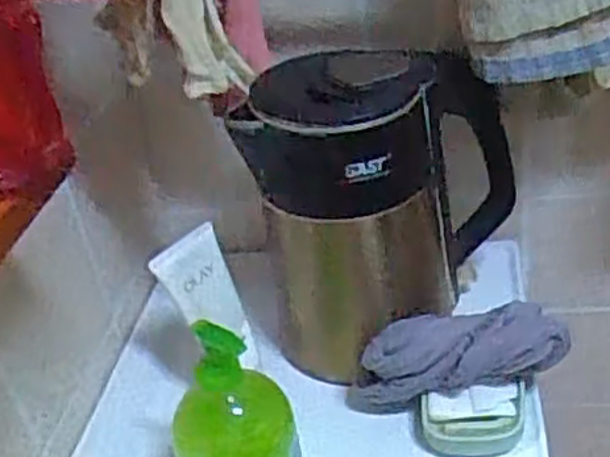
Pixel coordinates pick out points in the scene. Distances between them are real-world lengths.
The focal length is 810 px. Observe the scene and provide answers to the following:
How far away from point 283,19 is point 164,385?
33.7 centimetres

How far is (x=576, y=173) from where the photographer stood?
0.76 metres

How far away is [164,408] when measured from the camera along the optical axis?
2.277ft

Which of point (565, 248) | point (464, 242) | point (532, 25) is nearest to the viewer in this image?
point (532, 25)

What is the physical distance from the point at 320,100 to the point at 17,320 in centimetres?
25.3

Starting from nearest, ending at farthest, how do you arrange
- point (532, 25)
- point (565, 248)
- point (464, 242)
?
point (532, 25) < point (464, 242) < point (565, 248)

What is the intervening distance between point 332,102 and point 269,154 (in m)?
0.06

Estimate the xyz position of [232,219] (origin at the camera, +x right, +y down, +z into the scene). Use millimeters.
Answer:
(-69, -8, 847)

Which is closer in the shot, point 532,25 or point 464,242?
point 532,25

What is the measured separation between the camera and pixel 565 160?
74.5 cm

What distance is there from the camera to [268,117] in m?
0.59

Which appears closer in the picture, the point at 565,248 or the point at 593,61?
the point at 593,61

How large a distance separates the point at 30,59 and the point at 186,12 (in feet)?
0.53

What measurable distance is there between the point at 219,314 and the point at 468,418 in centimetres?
21.4

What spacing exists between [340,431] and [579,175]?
13.36 inches

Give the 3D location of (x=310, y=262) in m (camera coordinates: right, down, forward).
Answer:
(0.006, 0.029, 0.684)

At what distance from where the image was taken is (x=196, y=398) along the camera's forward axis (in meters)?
0.55

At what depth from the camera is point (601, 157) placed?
2.452 feet

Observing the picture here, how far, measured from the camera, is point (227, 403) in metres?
0.56

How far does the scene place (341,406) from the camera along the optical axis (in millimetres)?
684

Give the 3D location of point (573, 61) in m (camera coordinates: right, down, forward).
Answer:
(0.193, -0.121, 0.565)

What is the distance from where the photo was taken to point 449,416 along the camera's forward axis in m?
0.62

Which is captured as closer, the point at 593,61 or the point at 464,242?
the point at 593,61
